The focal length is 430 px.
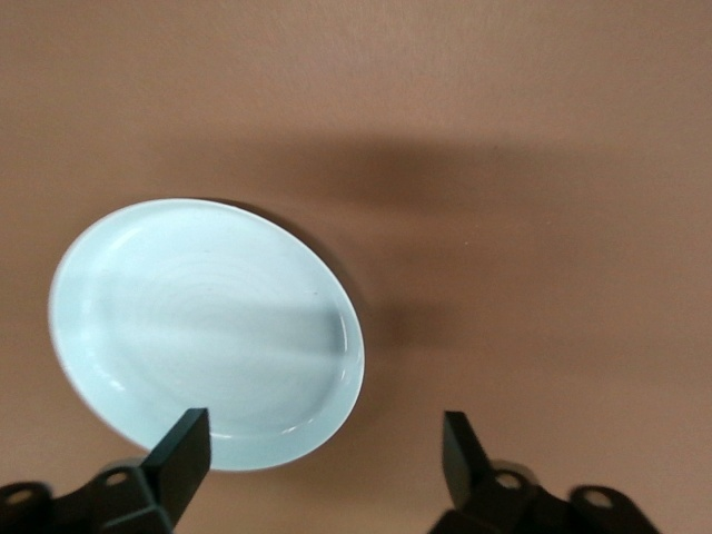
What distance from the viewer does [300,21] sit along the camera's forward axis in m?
0.20

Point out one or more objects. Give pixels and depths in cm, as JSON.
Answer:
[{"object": "pale blue plate", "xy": [206, 329], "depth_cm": 26.7}]

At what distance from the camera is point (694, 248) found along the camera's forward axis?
0.23m

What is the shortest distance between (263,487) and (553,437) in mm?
210

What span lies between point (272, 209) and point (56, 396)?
217mm

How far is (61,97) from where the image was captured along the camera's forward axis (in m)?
0.23

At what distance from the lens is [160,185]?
0.789 feet

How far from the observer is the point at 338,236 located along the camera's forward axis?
0.801ft

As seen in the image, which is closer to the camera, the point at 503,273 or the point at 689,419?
the point at 503,273

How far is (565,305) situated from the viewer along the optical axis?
0.25m

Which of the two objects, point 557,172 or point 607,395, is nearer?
point 557,172

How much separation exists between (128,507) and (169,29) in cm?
21.0

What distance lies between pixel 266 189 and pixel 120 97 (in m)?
0.09

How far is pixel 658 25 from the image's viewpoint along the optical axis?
0.20 m

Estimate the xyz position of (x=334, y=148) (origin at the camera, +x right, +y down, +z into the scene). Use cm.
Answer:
(-1.3, -6.3, 22.6)

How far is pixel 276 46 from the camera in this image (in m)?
0.21

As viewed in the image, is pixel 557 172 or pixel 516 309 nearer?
pixel 557 172

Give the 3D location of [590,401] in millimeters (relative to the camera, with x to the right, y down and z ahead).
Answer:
(148, 85, 273)
